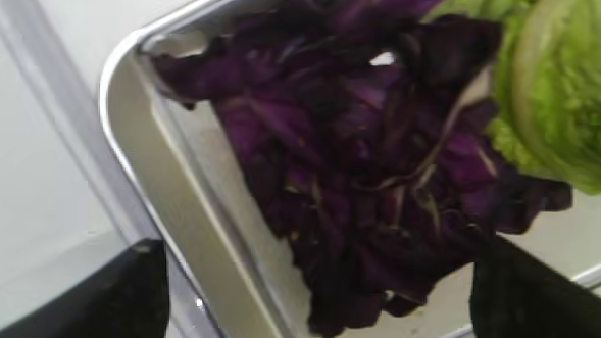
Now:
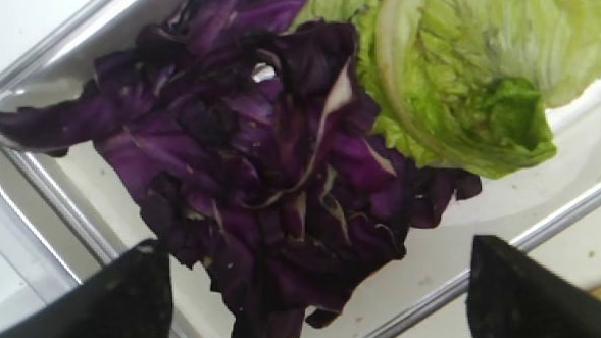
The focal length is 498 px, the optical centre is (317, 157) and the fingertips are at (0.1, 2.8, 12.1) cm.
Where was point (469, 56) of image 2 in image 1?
[592, 73]
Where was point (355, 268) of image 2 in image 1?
[436, 263]
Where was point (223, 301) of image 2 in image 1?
[303, 278]
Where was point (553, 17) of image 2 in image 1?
out of view
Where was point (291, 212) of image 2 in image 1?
[389, 199]
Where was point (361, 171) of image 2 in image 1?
[463, 168]
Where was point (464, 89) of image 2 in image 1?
[578, 104]
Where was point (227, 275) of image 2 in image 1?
[310, 251]
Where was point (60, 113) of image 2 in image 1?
[195, 67]
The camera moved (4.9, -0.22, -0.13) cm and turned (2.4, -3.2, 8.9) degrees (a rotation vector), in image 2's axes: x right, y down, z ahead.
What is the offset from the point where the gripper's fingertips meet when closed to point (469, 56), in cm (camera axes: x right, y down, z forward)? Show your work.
Match in image 1: (592, 73)
Lens distortion: small
With the camera's turn undone = (592, 73) rotated by (-2.4, 3.2, -8.9) degrees = (612, 47)
Shift in x = 612 - 469 = 143 px
Pixels from centre = 612 - 317 = 295 px
Depth = (focal length * move right - pixels from centre * move ahead) / shift = (498 * 4.9 - 295 * (-0.13)) / 143 = (2440.2 - (-38.35)) / 143 = 2478.55 / 143 = 17.3 cm
Right of the camera = (x - centre x) * depth / focal length = (469 - 317) * 17.3 / 498 = 5.3 cm
Down from the camera = (y - centre y) * depth / focal length = (56 - 157) * 17.3 / 498 = -3.5 cm
From the fingertips = (right, down, depth) - fingertips = (5.3, -3.5, 17.3) - (0.1, 2.8, 12.1) = (5.2, -6.3, 5.2) cm
Between the fingers? no
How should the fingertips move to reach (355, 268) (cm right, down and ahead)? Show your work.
Match in image 1: (436, 263)
Lens distortion: small
With the camera's turn undone = (436, 263) rotated by (-2.4, 3.2, -8.9) degrees = (484, 264)
Shift in x = 484 - 355 = 129 px
Pixels from centre = 484 - 317 = 167 px
Depth = (focal length * move right - pixels from centre * move ahead) / shift = (498 * 4.9 - 167 * (-0.13)) / 129 = (2440.2 - (-21.71)) / 129 = 2461.91 / 129 = 19.1 cm
Right of the camera = (x - centre x) * depth / focal length = (355 - 317) * 19.1 / 498 = 1.5 cm
Down from the camera = (y - centre y) * depth / focal length = (268 - 157) * 19.1 / 498 = 4.3 cm
From the fingertips = (right, down, depth) - fingertips = (1.5, 4.3, 19.1) - (0.1, 2.8, 12.1) = (1.4, 1.5, 7.0) cm
Between the fingers? no
